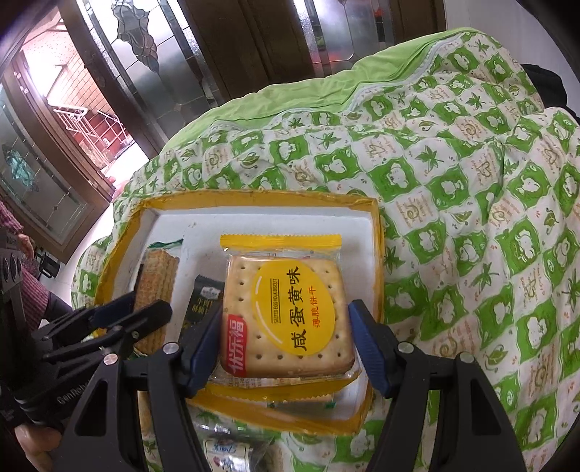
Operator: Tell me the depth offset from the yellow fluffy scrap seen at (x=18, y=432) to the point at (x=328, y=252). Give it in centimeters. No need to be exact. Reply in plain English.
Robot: I'd need a view that shows the yellow fluffy scrap, and this one doesn't.
